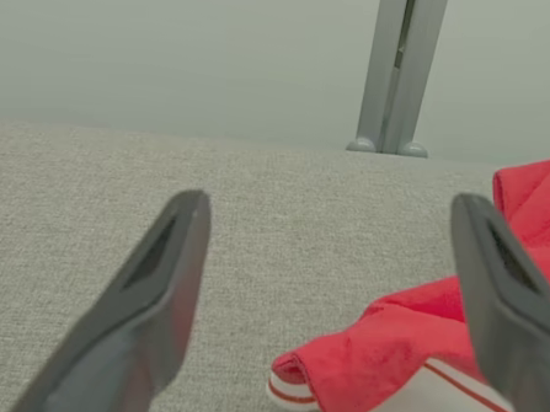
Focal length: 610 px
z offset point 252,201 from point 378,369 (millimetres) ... 176
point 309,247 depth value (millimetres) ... 333
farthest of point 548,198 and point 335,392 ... point 548,198
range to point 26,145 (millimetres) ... 415
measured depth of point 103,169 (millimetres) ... 394
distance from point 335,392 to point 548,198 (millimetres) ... 167
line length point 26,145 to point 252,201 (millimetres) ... 166
